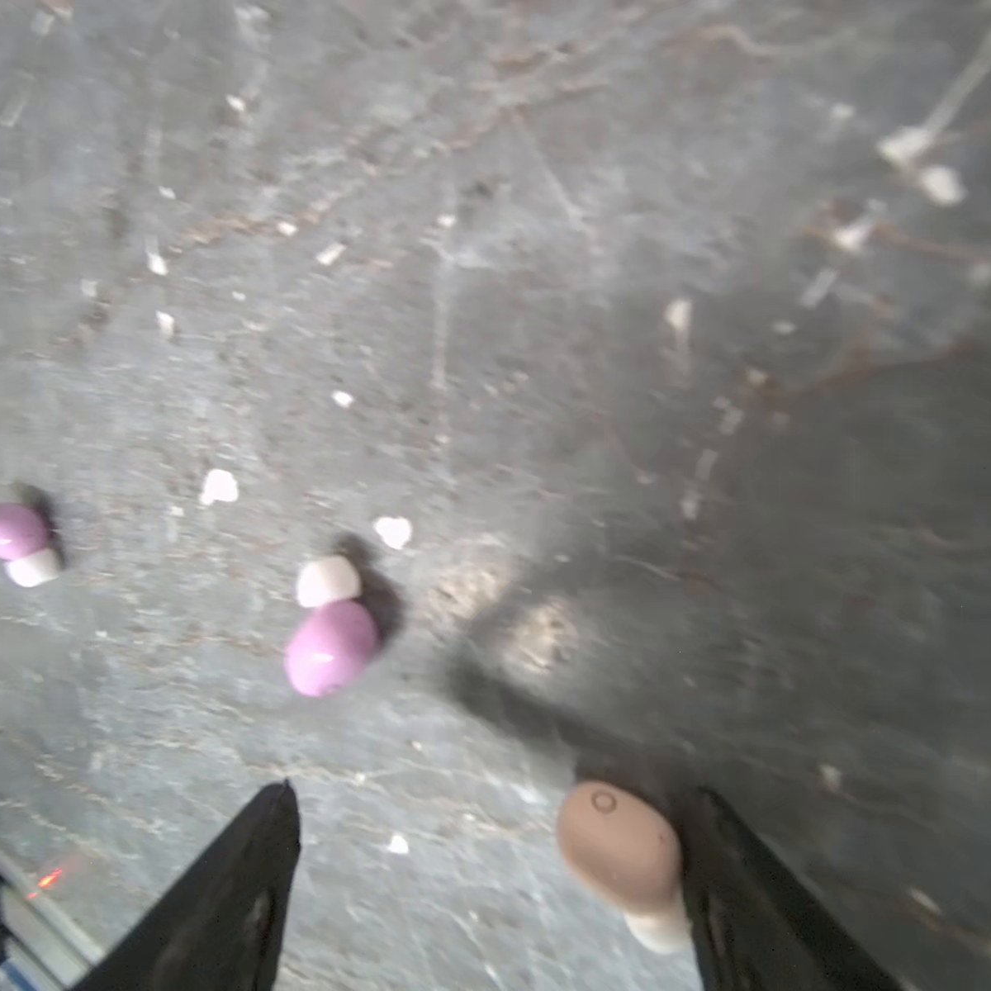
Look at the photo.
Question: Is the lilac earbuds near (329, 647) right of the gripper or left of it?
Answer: Left, judging by the image.

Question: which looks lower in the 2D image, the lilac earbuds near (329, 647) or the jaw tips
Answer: In the 2D image, the jaw tips appear lower than the lilac earbuds near (329, 647).

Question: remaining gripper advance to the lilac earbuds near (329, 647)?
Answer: The lilac earbuds near (329, 647) are 2.3 centimetres ahead.

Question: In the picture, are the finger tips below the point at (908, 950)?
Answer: No.

